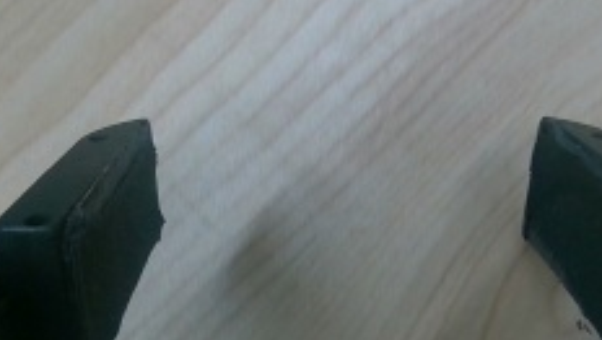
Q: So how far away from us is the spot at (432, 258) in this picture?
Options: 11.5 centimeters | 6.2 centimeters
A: 11.5 centimeters
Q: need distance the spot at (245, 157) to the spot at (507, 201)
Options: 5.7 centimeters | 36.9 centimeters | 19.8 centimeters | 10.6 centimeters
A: 5.7 centimeters
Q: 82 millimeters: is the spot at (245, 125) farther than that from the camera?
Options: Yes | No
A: Yes
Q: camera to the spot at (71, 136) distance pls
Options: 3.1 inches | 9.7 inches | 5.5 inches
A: 5.5 inches
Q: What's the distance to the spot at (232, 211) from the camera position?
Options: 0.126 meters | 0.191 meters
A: 0.126 meters
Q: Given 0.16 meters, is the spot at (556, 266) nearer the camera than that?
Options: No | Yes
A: Yes
